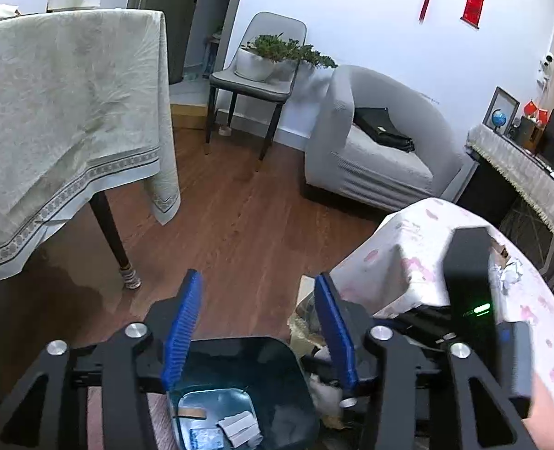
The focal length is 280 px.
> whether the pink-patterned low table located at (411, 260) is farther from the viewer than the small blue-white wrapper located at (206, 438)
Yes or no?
no
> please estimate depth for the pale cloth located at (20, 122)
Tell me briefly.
Looks like 18.4 cm.
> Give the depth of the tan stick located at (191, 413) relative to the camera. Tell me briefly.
51.6 cm or so.
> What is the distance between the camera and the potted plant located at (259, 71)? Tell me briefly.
Somewhere near 127.6 cm.
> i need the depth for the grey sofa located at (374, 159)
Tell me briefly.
Depth: 116.0 cm.
